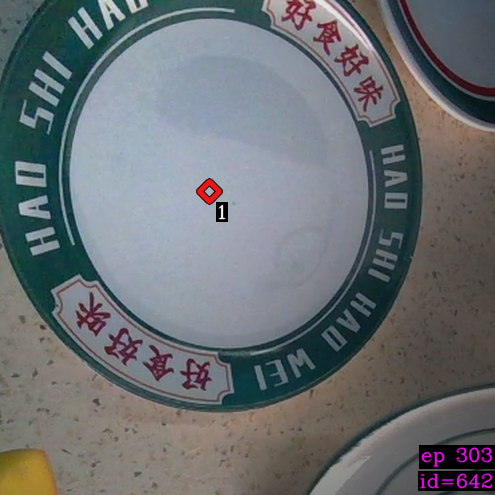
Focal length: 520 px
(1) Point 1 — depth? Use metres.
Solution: Roughly 0.210 m.
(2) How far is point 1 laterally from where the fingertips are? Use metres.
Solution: Left: 0.041 m.
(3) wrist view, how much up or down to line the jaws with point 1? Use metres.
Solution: Up: 0.013 m.
